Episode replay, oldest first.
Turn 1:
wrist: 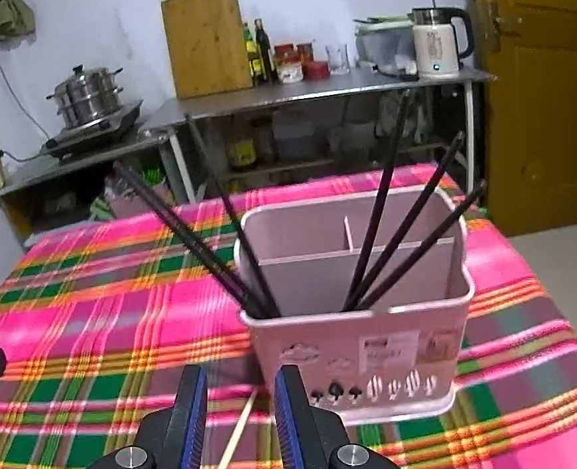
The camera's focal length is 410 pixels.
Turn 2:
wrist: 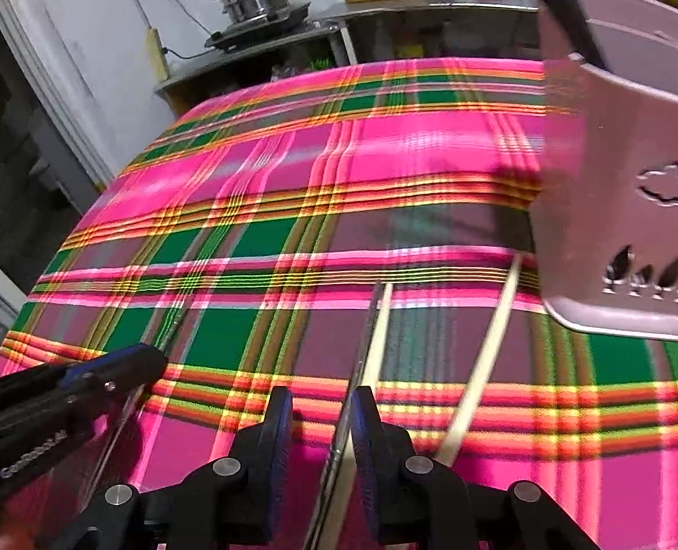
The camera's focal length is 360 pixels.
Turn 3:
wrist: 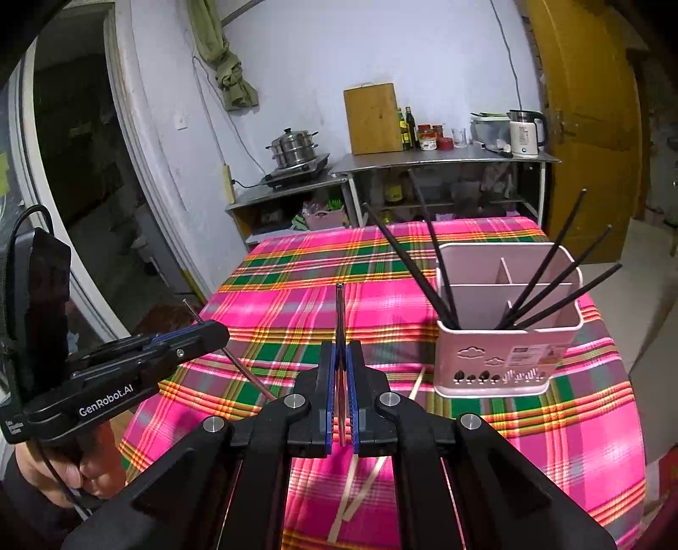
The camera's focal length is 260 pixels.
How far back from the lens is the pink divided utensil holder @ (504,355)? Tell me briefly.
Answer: Roughly 0.7 feet from the viewpoint.
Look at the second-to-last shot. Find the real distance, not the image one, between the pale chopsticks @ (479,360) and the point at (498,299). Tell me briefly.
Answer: Just about 0.1 feet.
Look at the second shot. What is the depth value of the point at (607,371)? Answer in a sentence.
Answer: The camera is 0.4 feet from the point at (607,371).
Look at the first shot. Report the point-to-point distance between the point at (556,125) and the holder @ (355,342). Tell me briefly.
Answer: Close to 5.4 feet.
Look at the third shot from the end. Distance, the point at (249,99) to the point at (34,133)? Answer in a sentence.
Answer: The distance is about 3.4 feet.
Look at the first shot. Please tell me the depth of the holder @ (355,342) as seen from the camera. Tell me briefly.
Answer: Looks like 0.8 feet.
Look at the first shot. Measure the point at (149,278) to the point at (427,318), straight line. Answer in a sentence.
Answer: That's roughly 1.2 feet.
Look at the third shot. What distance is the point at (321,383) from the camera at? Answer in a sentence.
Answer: That's 0.3 feet.
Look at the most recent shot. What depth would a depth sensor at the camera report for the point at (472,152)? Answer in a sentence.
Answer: It's about 3.6 feet away.
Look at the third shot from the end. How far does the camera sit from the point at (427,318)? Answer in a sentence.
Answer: Its depth is about 0.8 feet.
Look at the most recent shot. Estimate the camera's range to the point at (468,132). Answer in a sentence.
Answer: It's roughly 4.1 feet from the lens.
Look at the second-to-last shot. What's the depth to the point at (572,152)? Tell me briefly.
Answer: Somewhere near 0.4 feet.
